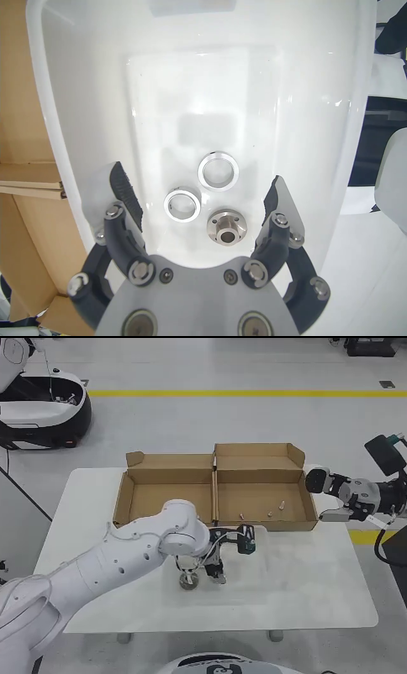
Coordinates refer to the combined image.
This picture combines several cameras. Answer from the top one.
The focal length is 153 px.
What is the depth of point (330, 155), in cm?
17.3
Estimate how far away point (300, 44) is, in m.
0.147
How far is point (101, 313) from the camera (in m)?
0.055
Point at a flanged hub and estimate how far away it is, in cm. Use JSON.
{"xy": [227, 226], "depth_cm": 19.7}
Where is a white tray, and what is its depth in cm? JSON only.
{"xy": [95, 127], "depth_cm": 18.2}
